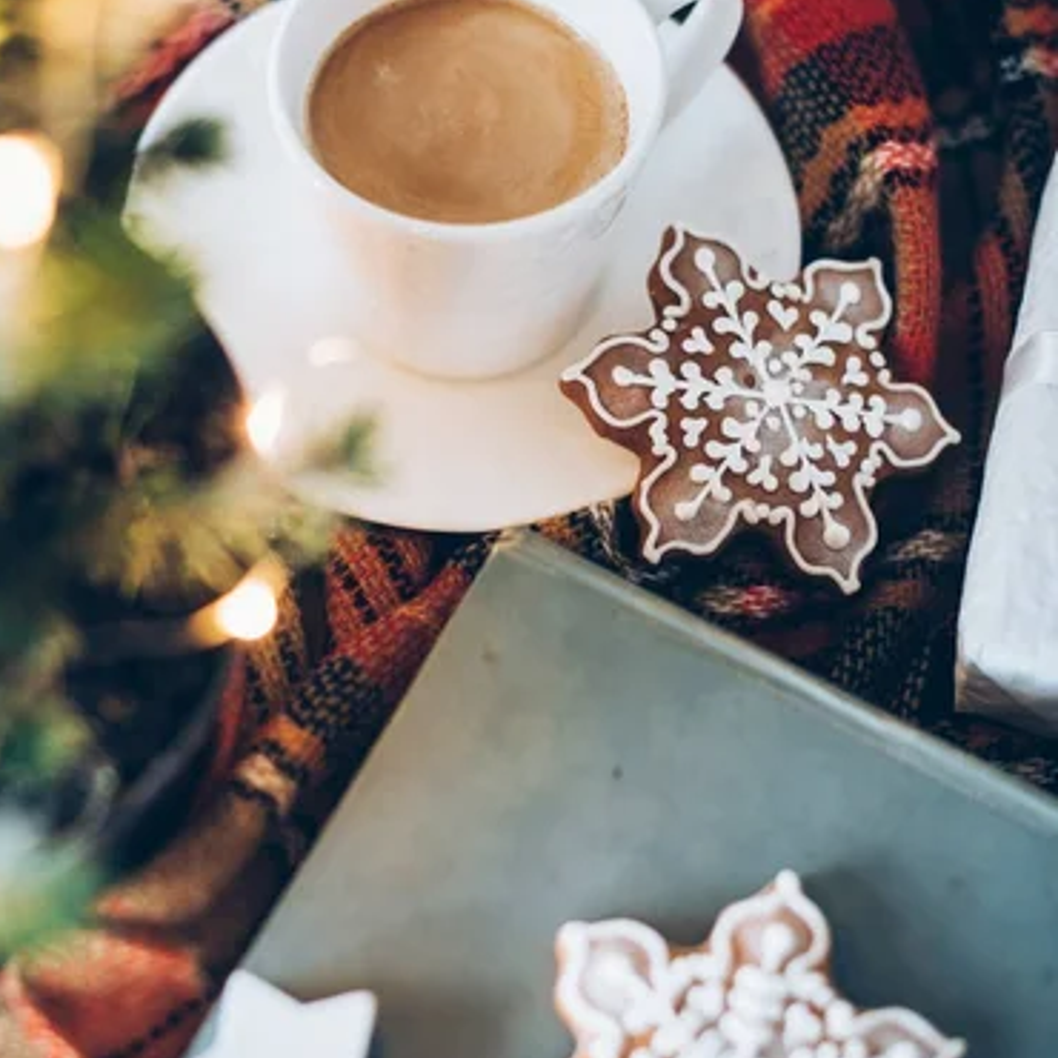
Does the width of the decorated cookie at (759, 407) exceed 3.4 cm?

Yes.

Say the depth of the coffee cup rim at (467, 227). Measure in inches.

About 20 in from the camera.

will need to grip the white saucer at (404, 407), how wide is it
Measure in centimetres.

Just about 14 cm.

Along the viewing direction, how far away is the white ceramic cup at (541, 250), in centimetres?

Close to 51 cm.

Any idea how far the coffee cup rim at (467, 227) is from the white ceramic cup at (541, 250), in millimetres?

About 17 mm, straight-line.

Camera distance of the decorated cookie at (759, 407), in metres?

Estimated at 0.54 m.

